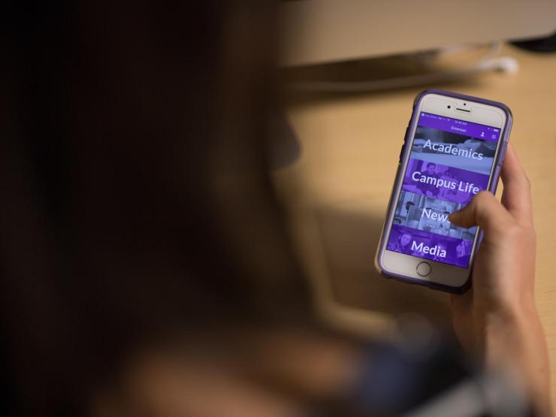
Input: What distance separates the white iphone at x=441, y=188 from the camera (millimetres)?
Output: I'd say 618 mm.
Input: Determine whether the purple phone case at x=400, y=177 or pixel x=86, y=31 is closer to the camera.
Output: I'd say pixel x=86, y=31.
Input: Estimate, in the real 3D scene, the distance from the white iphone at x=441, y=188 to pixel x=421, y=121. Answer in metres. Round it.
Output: Roughly 0.05 m in a straight line.
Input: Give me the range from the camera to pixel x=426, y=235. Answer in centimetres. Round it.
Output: Maybe 62 cm.
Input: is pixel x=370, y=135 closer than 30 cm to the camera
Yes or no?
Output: No
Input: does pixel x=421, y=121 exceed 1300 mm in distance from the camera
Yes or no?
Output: No
